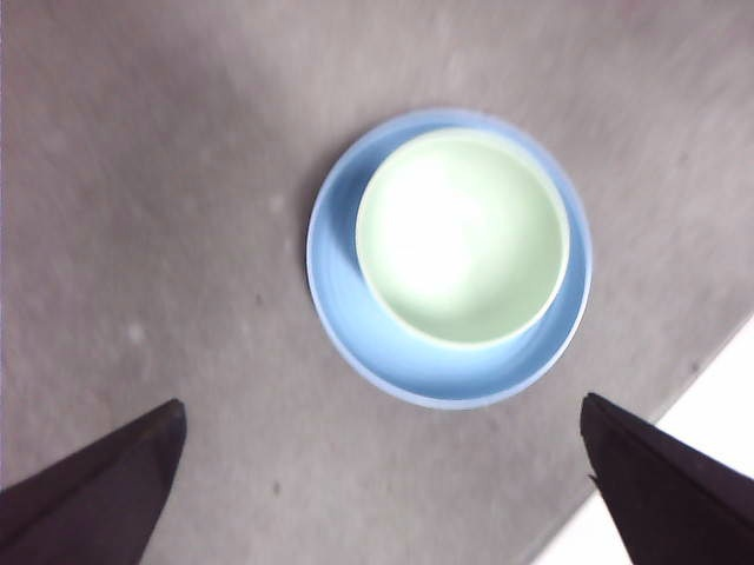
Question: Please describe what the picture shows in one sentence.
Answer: A pale green bowl rests inside a larger blue dish on a mottled grey-brown surface, with two dark gripper fingers visible at the lower corners.

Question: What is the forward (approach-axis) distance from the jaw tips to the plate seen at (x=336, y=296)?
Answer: 23.6 cm

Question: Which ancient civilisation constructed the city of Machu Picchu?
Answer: The Inca civilisation

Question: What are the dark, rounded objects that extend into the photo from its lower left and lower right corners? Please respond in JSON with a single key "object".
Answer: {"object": "gripper fingers"}

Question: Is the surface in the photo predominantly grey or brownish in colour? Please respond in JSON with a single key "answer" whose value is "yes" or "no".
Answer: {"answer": "yes"}

